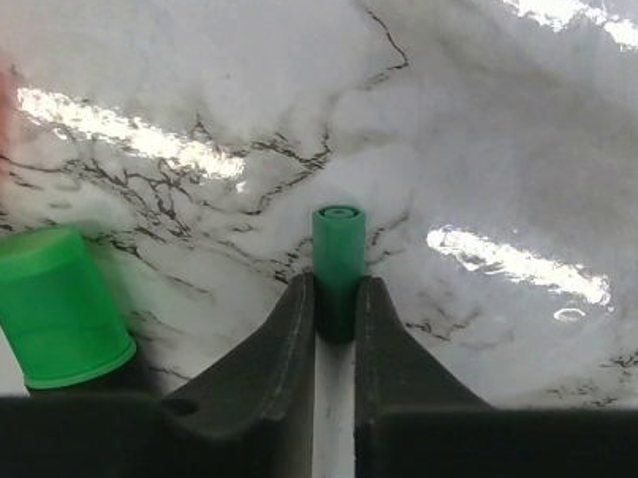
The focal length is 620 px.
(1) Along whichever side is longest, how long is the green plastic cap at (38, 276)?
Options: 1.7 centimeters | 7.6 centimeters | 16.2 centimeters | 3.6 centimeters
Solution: 3.6 centimeters
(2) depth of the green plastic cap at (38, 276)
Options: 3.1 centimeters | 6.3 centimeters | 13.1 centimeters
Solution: 13.1 centimeters
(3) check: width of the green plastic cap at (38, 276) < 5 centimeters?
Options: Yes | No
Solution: Yes
